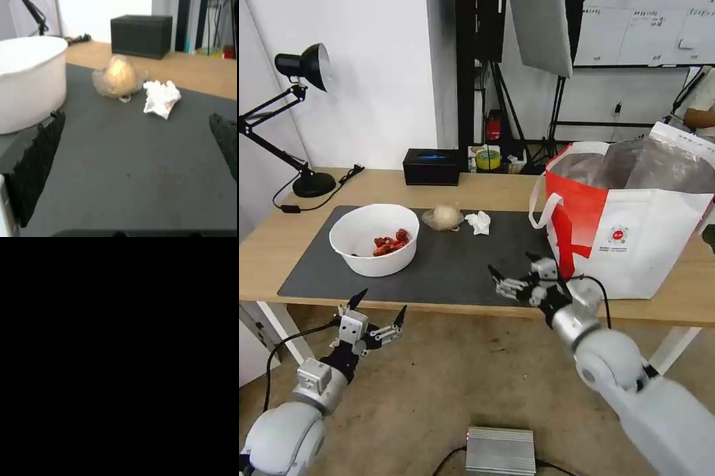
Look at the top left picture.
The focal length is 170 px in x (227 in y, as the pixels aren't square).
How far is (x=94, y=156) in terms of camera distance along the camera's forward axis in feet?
0.933

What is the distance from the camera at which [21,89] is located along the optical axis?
0.275 m

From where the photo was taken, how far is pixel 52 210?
0.222 meters

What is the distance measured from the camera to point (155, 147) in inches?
11.44

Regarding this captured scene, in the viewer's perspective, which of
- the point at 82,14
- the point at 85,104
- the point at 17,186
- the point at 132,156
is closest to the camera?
the point at 17,186

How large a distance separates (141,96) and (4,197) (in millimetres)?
353

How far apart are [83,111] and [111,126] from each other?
0.080 meters

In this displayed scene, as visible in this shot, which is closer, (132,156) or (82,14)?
(132,156)

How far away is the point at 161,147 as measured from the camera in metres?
0.290

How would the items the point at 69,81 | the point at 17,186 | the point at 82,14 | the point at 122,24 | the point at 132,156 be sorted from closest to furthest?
the point at 17,186, the point at 132,156, the point at 69,81, the point at 122,24, the point at 82,14

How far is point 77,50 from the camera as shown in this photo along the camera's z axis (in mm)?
736

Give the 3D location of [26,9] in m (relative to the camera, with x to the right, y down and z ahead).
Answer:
(-0.552, -0.493, 1.043)

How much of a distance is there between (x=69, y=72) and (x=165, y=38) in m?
0.327

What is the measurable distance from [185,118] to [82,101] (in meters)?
0.229

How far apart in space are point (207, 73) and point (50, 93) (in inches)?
16.73

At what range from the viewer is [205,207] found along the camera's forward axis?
213 millimetres

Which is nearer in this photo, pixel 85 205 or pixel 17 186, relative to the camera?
pixel 17 186

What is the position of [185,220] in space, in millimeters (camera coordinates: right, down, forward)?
(79, 91, 203)

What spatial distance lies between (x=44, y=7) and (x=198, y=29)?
994 mm

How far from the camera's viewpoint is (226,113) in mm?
335

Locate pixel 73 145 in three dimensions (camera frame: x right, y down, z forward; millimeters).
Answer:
(-77, 35, 303)

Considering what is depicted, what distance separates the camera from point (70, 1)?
87.3 centimetres

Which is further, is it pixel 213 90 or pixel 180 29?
pixel 180 29
